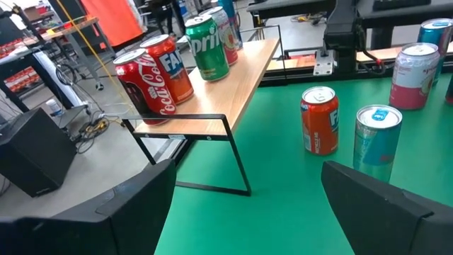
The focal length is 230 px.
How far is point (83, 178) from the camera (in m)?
2.029
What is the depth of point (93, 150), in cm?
237.1
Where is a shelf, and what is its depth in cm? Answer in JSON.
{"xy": [233, 91], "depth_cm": 43.5}
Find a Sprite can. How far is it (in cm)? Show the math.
Position in the image: (207, 47)
Edge pixels: (197, 16), (217, 80)
Size in pixels = sqrt((217 - 197)^2 + (80 - 16)^2) = 67 px
Real size: about 12.8 cm
Depth = focal length * real size / size in pixels = 230 * 12.8 / 67 = 43.9 cm
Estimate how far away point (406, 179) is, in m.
0.362
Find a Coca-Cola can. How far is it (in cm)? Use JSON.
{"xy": [140, 81], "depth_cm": 35.5}
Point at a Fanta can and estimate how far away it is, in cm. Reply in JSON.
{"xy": [168, 64], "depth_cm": 40.4}
